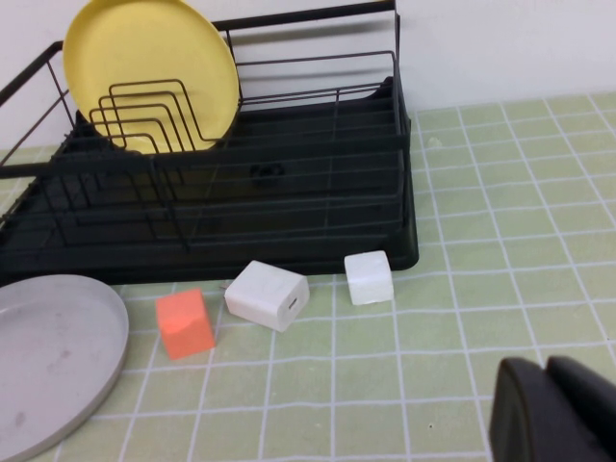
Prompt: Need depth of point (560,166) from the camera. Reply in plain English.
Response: It's roughly 60.7 cm from the lens.

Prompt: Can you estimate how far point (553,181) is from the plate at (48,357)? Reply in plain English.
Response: Somewhere around 49.8 cm.

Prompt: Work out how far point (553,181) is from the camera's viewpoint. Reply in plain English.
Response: Looks like 59.0 cm.

